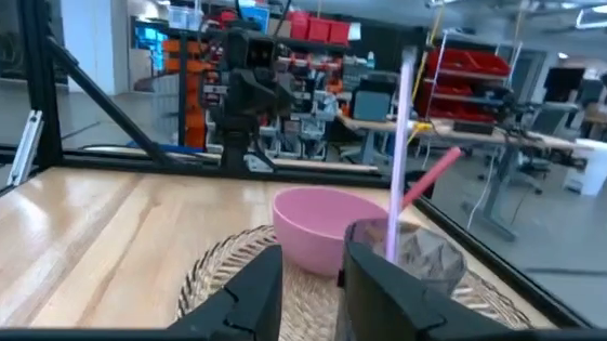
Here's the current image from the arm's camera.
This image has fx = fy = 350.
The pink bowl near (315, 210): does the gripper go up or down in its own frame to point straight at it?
down
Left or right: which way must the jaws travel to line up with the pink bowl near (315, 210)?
right
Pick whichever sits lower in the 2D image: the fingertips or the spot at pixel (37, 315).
the spot at pixel (37, 315)
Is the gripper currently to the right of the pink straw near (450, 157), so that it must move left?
no
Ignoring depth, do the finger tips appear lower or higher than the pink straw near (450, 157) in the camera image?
lower
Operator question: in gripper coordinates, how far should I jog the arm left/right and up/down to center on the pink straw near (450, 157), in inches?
right by 7.1 inches, down by 1.5 inches
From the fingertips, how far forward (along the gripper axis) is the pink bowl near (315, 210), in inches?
13.7 inches
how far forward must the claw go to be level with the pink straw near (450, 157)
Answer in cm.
28.0 centimetres
